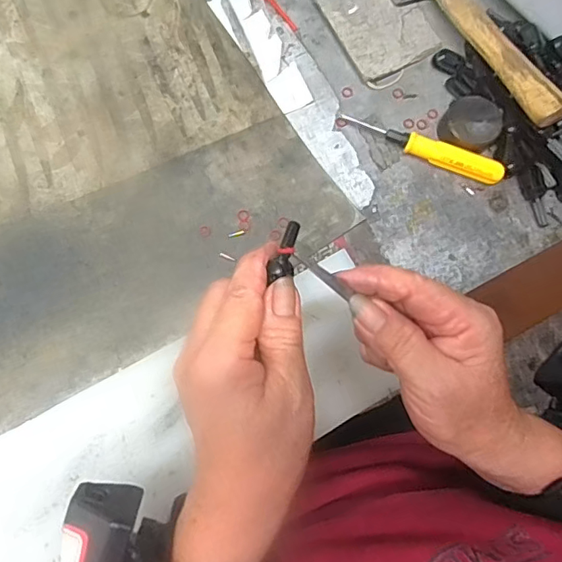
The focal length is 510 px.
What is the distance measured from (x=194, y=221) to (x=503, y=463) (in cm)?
22.5

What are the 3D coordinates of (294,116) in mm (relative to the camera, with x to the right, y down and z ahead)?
(10, -122, 372)

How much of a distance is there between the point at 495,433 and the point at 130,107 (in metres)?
0.307

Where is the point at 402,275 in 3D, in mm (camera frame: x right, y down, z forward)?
(58, -4, 254)

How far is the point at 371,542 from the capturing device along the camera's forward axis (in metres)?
0.283

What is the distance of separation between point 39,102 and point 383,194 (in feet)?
0.847

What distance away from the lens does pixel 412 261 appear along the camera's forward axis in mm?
357

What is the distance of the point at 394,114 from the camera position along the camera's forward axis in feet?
1.250

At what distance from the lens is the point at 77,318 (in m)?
0.324

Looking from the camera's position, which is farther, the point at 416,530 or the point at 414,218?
the point at 414,218

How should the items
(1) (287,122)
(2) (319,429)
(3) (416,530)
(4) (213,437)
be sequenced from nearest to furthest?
1. (4) (213,437)
2. (3) (416,530)
3. (2) (319,429)
4. (1) (287,122)

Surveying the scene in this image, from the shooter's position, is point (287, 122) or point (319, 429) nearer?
point (319, 429)

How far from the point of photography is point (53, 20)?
36.3cm

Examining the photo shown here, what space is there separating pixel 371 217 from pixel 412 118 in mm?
84

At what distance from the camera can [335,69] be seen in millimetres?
383

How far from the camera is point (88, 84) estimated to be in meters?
0.357

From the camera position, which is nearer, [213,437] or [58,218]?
[213,437]

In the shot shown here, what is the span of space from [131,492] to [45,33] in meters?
0.330

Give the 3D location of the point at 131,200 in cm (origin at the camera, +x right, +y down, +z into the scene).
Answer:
(-10.5, -5.7, 34.5)

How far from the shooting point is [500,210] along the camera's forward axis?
37.3 centimetres

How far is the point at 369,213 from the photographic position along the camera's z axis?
0.362 m

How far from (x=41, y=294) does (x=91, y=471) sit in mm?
115

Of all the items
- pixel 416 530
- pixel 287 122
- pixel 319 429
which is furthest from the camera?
pixel 287 122
